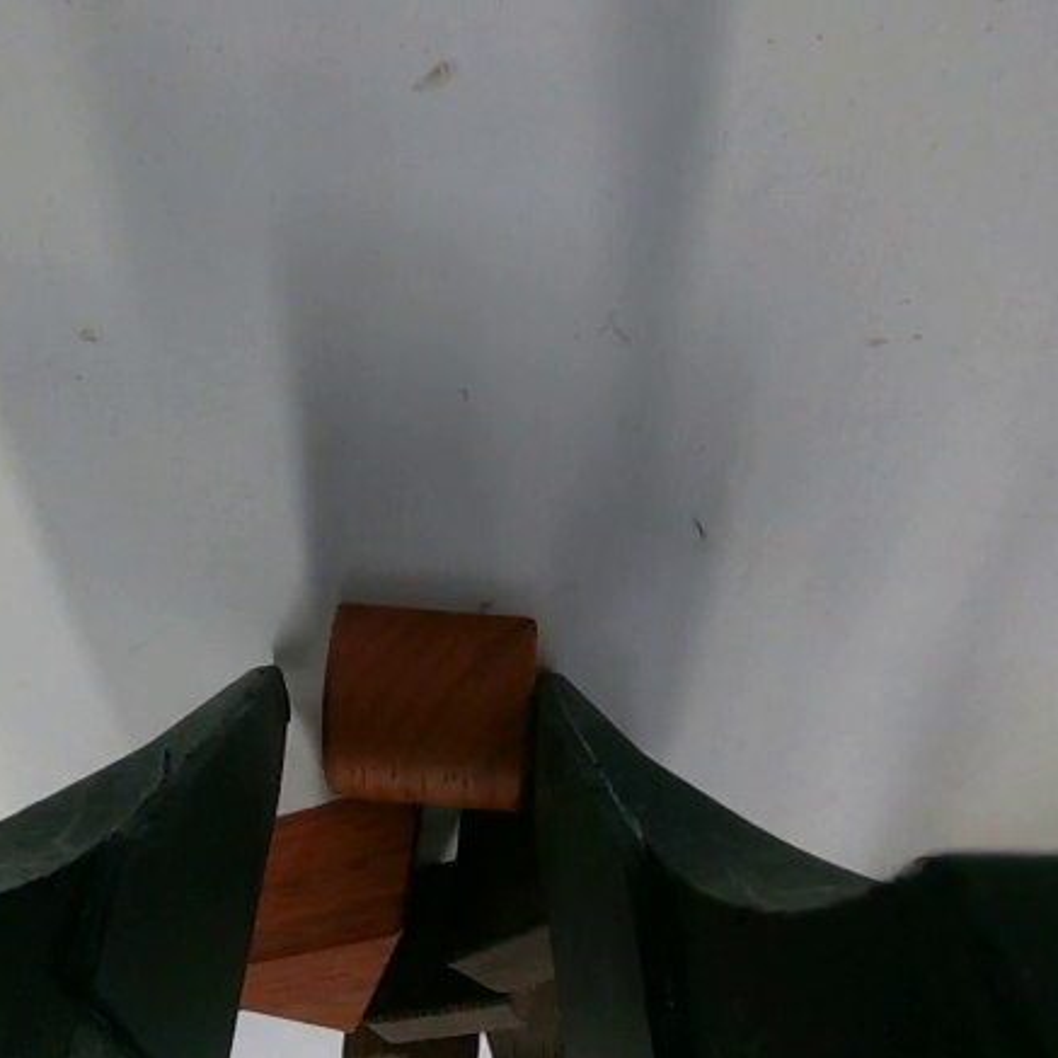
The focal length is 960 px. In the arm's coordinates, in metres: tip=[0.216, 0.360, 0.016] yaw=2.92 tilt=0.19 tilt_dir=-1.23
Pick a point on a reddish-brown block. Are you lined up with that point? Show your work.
Reddish-brown block: pixel (427, 703)
Spot straight below the gripper: (404, 689)
Error right in the image ≈ 0.005 m
Error up in the image ≈ 0.011 m
Image right, in the arm's axes = (cos(yaw), sin(yaw)) = (cos(2.92), sin(2.92)) = (-0.976, 0.220)
Image up, in the arm's axes = (-sin(yaw), cos(yaw)) = (-0.220, -0.976)
Move = error right × image right + error up × image up = 0.005 × (-0.976, 0.220) + 0.011 × (-0.220, -0.976) = (-0.007, -0.010) m
Goal = tip + move = (0.216, 0.360) + (-0.007, -0.010) = (0.209, 0.350) m
Length of the move = √((-0.007)² + (-0.010)²) = 0.012 m
Lined up (within 0.02 m)? 0.012 < 0.02, so yes
